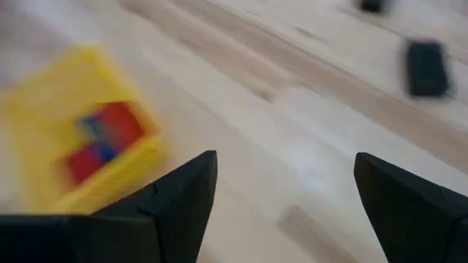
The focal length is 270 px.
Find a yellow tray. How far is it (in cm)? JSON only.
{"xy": [60, 95], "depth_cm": 28.5}
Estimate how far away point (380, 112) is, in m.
0.261
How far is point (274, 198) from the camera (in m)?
0.236
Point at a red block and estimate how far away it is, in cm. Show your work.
Pixel: (84, 161)
Edges: (71, 172), (99, 153)
Size in pixels = sqrt((99 - 71)**2 + (172 - 153)**2) = 34 px
Actual size ~ 3.2 cm
Depth = focal length * actual size / size in pixels = 270 * 3.2 / 34 = 25.4 cm
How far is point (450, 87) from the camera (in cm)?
24.7
